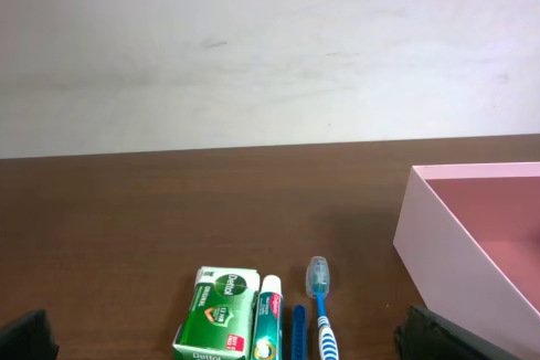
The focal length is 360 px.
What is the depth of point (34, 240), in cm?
43.2
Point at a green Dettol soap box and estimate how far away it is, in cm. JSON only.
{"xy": [212, 338], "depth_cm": 26.4}
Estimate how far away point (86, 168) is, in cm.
59.8
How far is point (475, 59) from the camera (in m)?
0.546
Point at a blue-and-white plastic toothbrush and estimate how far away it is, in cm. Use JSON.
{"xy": [318, 271], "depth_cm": 32.5}
